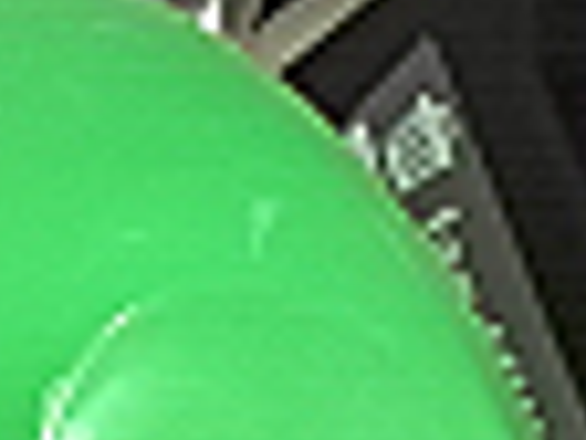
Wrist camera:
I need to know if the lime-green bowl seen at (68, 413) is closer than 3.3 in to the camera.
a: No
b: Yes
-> a: No
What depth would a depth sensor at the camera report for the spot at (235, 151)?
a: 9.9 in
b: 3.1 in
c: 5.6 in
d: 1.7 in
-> c: 5.6 in
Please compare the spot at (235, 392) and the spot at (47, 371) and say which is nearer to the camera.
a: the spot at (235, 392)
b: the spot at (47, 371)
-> a: the spot at (235, 392)
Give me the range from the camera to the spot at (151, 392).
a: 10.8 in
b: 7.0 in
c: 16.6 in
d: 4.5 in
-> b: 7.0 in
